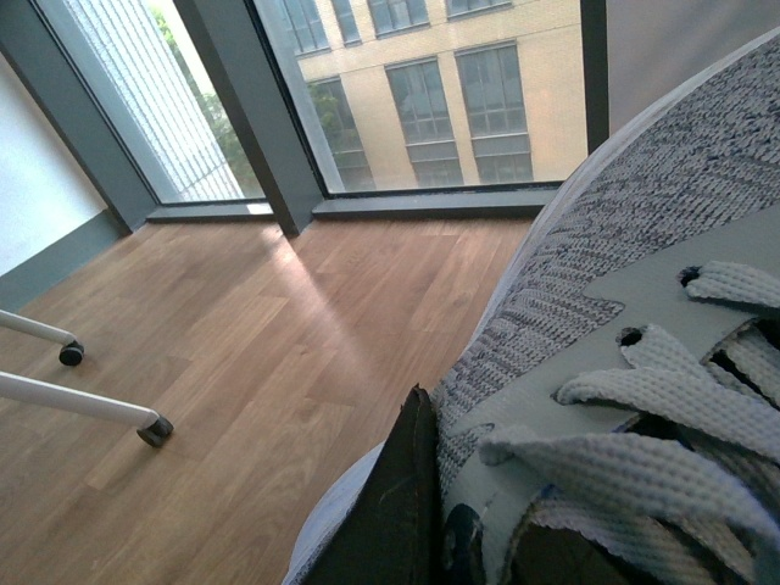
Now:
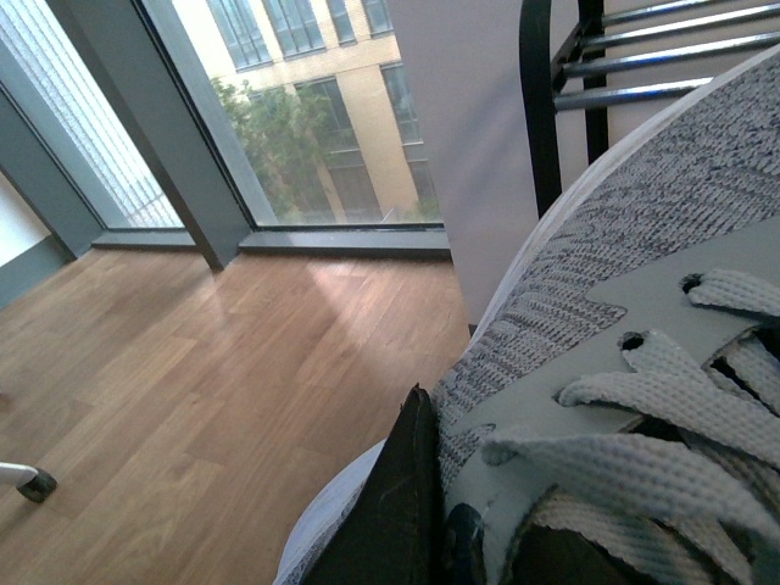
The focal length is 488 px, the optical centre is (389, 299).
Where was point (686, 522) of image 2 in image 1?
on the gripper
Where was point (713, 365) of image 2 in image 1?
on the gripper
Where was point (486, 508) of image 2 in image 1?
on the gripper
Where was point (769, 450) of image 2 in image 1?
on the gripper
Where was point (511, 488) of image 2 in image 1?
on the gripper
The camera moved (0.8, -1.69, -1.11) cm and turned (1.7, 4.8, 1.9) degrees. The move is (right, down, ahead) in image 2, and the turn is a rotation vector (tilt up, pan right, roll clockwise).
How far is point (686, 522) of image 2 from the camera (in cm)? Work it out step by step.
Same point in image 1: it moves with the camera, so can't triangulate
Estimated depth: about 6.4 cm
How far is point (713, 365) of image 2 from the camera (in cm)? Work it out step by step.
Same point in image 1: it moves with the camera, so can't triangulate
Estimated depth: about 7.0 cm
